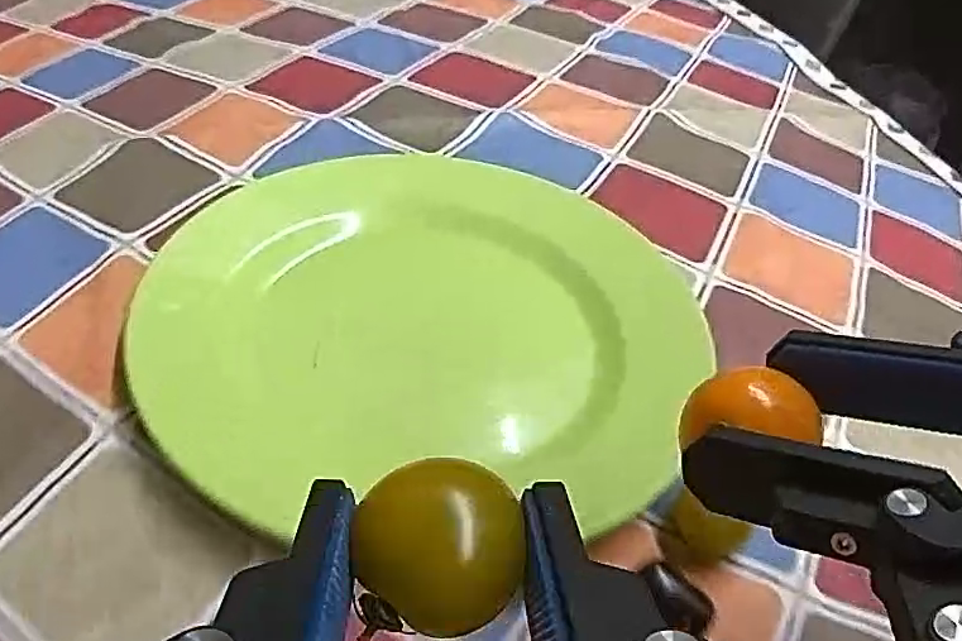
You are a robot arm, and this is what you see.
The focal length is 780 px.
> How much distance separates the camera from the green plate at <357, 317>?
A) 30.4 centimetres
B) 59.1 centimetres
A) 30.4 centimetres
> Quick one: is the green tomato at <441, 545> under 5 centimetres wide?
A) No
B) Yes
B) Yes
